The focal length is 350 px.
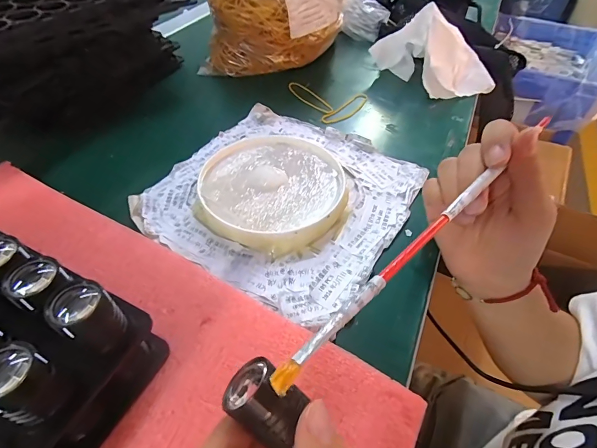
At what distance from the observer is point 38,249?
0.249 meters

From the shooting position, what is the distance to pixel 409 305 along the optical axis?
9.38 inches

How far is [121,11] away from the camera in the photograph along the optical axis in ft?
1.144

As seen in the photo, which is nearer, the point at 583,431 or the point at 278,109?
the point at 583,431

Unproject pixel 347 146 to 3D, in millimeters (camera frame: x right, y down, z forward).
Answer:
(49, -77, 347)

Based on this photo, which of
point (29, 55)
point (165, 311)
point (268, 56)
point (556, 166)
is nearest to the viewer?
point (165, 311)

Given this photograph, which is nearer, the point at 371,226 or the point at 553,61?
the point at 371,226

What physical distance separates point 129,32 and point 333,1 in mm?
230

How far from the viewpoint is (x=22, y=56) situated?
30.2 cm

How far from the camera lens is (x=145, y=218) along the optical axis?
0.907ft

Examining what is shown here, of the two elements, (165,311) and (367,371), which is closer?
(367,371)

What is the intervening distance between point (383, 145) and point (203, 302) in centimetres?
23.2

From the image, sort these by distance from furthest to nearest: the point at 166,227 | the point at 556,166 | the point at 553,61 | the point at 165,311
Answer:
the point at 553,61 → the point at 556,166 → the point at 166,227 → the point at 165,311

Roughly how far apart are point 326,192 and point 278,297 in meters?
0.099

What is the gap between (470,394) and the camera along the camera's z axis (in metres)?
0.455

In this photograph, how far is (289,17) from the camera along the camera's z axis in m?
0.391

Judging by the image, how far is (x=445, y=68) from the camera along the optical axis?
1.337 ft

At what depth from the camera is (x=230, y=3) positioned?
1.287ft

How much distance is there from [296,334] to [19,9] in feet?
1.153

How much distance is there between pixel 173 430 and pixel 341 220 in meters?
0.179

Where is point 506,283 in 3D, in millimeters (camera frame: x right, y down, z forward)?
(145, 41, 244)

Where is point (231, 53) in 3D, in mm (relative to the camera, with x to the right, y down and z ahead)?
(-83, -212, 436)

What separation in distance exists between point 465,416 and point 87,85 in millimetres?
574
